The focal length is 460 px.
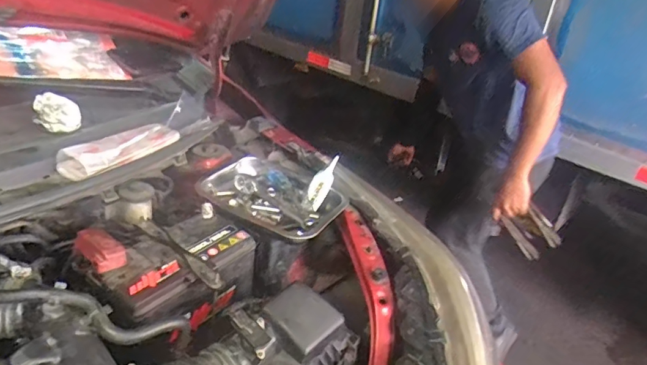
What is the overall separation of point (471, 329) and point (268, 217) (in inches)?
15.41

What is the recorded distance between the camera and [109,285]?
649 mm

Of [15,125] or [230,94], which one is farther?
[230,94]

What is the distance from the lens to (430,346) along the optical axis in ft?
2.265

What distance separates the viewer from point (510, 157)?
1.444m

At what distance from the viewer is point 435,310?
28.99 inches

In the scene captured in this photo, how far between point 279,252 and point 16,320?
1.338 feet

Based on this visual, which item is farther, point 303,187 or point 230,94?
point 230,94

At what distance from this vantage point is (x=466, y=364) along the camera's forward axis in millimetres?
685

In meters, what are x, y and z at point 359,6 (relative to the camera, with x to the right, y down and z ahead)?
(0.191, -0.923, 2.440)

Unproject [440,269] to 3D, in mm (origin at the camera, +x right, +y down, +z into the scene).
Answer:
(205, 153, 814)

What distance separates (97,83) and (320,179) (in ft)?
1.463

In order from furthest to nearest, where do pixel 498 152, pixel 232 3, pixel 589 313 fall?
pixel 589 313 > pixel 498 152 > pixel 232 3

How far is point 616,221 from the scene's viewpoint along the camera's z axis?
1.959 m

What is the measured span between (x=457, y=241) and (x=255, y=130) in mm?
955

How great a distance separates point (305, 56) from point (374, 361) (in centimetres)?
203.7

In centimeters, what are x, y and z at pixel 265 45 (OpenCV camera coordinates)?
(-32.6, -76.6, 259.3)

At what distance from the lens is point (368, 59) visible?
2560 mm

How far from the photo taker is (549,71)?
1.216 meters

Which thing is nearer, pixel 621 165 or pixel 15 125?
pixel 15 125

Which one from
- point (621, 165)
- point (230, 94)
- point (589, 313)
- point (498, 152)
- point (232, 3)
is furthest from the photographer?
point (589, 313)

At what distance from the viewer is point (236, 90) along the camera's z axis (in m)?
1.114

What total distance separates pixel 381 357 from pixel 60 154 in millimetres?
597
